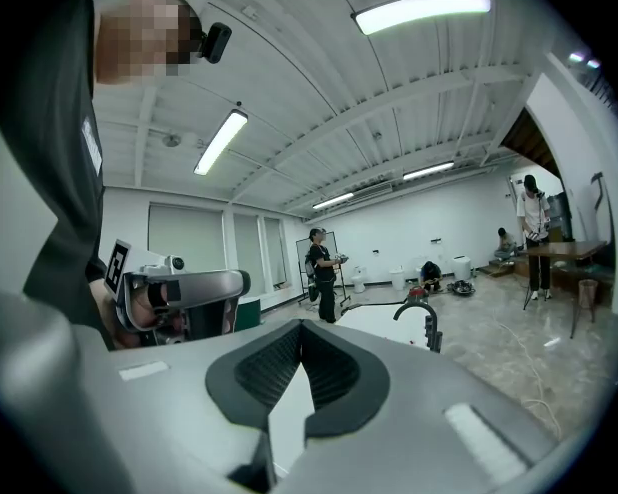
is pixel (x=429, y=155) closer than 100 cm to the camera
No.
